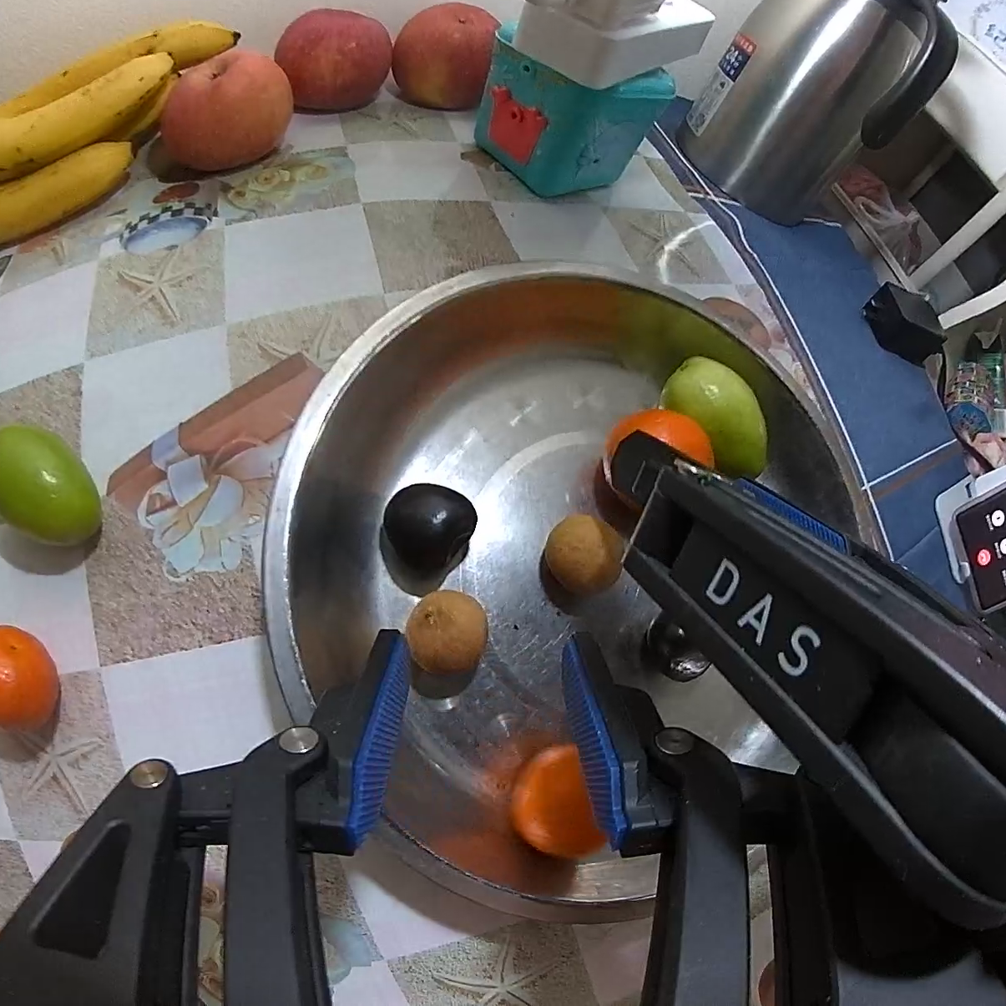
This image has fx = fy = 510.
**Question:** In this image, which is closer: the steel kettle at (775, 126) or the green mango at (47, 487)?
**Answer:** The green mango, I think.

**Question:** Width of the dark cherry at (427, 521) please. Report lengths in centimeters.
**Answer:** That'd be about 2.7 cm.

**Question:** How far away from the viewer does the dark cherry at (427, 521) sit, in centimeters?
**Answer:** Its depth is about 15.2 cm.

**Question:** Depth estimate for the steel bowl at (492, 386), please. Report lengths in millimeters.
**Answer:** It's 190 mm away.

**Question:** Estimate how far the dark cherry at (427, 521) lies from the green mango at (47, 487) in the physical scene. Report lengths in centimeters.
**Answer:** Straight line: 12.7 cm.

